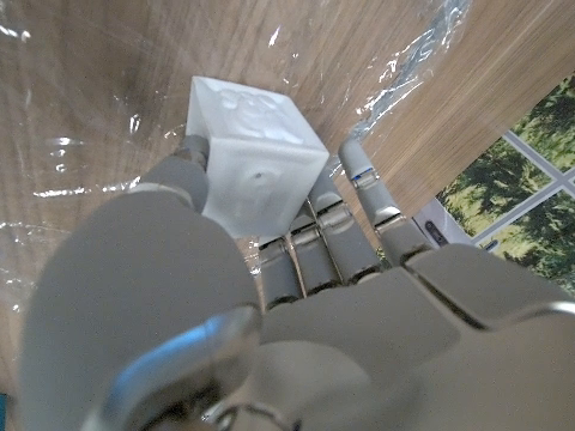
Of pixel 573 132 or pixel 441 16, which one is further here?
pixel 573 132

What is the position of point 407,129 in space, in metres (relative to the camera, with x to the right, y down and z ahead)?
(0.110, -0.072, 0.246)

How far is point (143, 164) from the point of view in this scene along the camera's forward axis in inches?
5.86

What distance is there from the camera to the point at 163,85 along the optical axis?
124mm

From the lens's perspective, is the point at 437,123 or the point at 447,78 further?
the point at 437,123

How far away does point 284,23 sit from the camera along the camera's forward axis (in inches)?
5.07

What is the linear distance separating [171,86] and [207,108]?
0.03m

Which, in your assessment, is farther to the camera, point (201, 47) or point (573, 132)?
point (573, 132)

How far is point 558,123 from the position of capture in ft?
1.05

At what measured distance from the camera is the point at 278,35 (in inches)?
5.17

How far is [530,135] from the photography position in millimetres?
340

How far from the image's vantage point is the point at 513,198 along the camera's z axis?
13.67 inches

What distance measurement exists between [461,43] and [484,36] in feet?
0.07

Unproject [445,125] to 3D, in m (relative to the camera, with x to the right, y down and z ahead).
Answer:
(0.158, -0.083, 0.270)

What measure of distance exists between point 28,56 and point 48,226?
3.53 inches

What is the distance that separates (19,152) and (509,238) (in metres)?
0.47

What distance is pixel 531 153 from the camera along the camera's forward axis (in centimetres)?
33.8
